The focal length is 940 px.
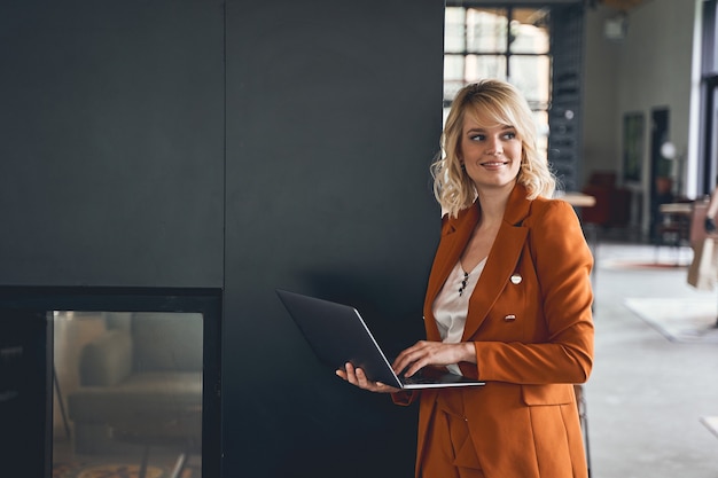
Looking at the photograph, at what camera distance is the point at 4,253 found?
257cm

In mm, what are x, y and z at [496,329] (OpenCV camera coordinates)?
(295, 195, 2027)

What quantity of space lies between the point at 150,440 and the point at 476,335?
1.12 meters

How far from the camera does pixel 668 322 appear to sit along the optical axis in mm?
8508

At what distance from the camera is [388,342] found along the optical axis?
2559 mm

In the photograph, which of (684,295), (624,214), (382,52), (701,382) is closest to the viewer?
(382,52)

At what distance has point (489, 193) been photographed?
84.8 inches

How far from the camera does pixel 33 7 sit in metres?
2.53

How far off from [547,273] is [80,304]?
1304mm

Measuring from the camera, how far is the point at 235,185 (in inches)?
100

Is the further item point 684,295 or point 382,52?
point 684,295

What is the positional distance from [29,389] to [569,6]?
11.7 meters

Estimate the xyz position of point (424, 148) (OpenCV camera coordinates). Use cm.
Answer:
(18, -24, 254)

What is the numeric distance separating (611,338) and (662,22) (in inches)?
414

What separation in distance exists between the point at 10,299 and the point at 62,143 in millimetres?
454

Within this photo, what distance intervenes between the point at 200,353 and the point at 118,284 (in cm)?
29

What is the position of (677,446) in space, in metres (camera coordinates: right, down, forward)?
(1.67, 1.09, 4.95)

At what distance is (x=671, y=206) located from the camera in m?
12.0

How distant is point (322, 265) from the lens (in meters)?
2.55

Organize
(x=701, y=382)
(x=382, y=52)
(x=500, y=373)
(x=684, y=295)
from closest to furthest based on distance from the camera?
(x=500, y=373) → (x=382, y=52) → (x=701, y=382) → (x=684, y=295)

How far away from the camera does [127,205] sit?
2557 millimetres

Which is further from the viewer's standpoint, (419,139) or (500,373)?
(419,139)

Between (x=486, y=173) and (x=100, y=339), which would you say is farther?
(x=100, y=339)
